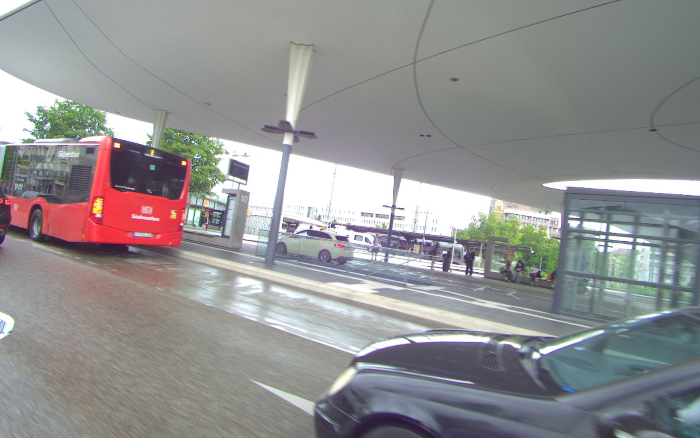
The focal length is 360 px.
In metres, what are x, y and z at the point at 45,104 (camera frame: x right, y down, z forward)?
(-30.43, -11.87, 35.77)

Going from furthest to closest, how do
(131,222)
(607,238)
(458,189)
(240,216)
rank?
(458,189), (240,216), (607,238), (131,222)

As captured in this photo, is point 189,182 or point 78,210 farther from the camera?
point 189,182

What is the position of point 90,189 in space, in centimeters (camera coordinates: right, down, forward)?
(-656, -94, 904)

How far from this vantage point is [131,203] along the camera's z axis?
31.5 ft

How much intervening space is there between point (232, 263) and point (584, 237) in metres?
10.3

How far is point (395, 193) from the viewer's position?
26.7m

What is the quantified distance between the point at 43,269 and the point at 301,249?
37.7ft

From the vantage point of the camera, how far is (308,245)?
17841 mm

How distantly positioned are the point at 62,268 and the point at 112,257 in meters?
2.30

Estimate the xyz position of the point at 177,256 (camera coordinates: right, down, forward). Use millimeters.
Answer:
(-5446, 827, 11247)

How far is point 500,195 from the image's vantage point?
30.5m

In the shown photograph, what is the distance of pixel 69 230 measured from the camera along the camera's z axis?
9.52 metres

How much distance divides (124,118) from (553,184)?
107 feet

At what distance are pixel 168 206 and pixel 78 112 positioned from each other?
3620cm

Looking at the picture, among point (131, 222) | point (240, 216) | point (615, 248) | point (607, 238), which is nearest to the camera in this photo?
point (615, 248)

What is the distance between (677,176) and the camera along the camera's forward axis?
742 inches

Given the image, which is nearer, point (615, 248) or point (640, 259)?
point (615, 248)

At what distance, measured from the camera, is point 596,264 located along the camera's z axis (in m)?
9.08

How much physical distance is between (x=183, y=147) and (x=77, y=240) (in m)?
30.2

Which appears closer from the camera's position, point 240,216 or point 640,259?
point 640,259

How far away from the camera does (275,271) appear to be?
9.65 m

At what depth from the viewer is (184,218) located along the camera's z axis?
10980mm
